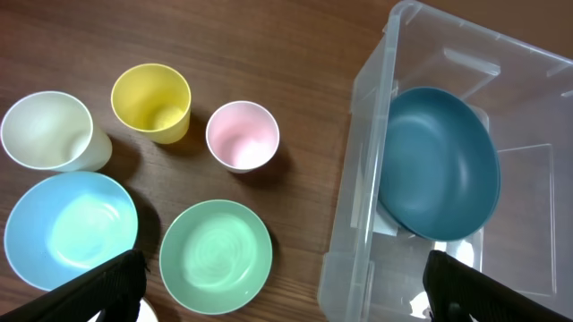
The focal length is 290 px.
In a left-right mirrored copy of the photo, which side of the yellow cup at [153, 101] is the pink cup at [242, 134] on, left or right? left
Someone behind the camera has a finger on the pink cup at [242, 134]. Should I tell them to slide it right or left to reach the white cup at [49, 130]? left
With image x growing to the right, if the target is the white cup at [49, 130] and the gripper is at the yellow cup at [153, 101], is the error (target x minus gripper x) negative or positive? negative
